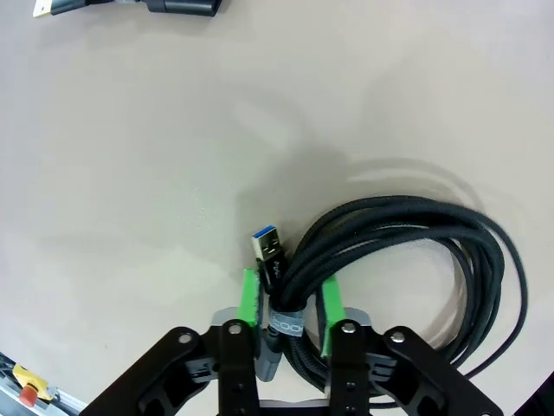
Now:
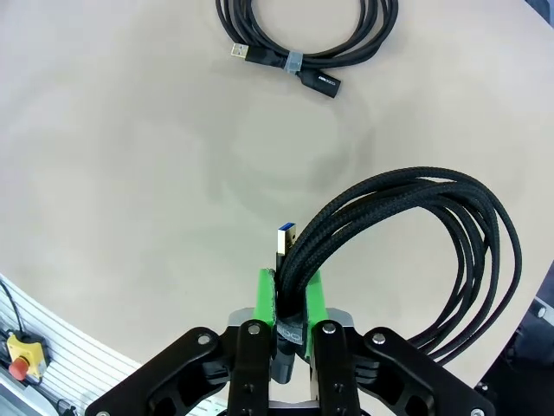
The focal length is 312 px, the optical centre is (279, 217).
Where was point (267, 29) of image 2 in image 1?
out of view
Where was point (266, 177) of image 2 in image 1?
[137, 191]
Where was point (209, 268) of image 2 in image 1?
[118, 323]
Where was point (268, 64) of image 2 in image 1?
[87, 4]
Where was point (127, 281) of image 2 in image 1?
[51, 335]
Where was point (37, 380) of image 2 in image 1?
[52, 398]
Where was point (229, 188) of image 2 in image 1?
[97, 217]
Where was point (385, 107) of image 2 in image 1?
[332, 9]
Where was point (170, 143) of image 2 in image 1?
[20, 168]
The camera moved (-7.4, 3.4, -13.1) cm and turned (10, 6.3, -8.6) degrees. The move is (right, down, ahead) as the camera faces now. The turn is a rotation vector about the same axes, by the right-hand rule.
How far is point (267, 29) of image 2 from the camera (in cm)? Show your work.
In image 1: out of view, so can't triangulate
Depth ≈ 23.9 cm
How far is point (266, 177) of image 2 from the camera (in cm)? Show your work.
In image 1: (137, 191)
Lens distortion: too large to triangulate
Depth ≈ 26.7 cm
